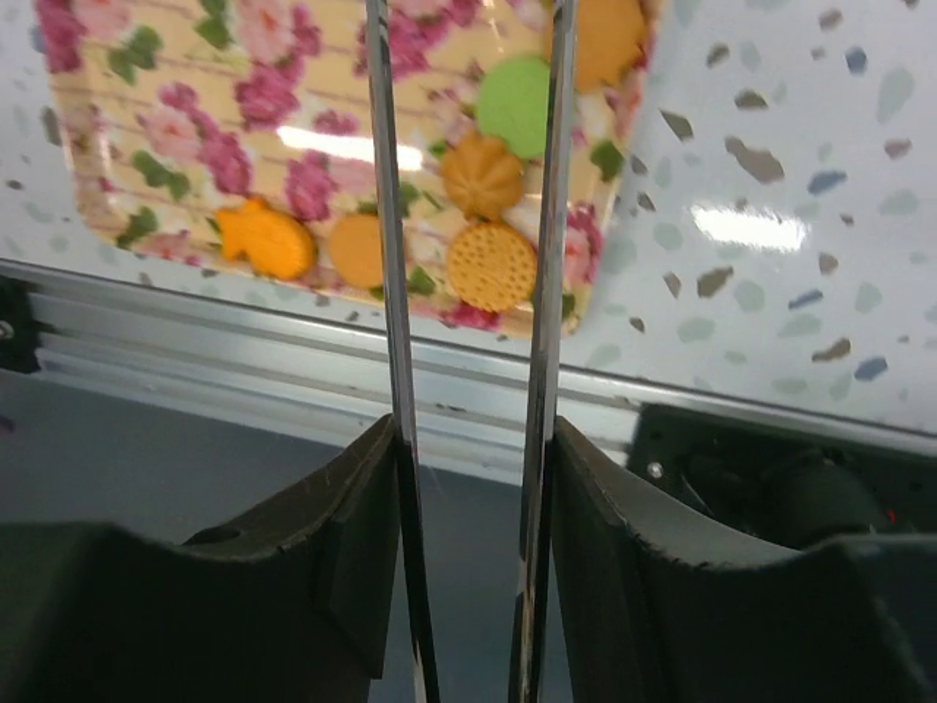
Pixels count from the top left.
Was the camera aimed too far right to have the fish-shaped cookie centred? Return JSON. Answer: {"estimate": "yes"}
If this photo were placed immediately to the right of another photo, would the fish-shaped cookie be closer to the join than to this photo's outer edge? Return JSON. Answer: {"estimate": "yes"}
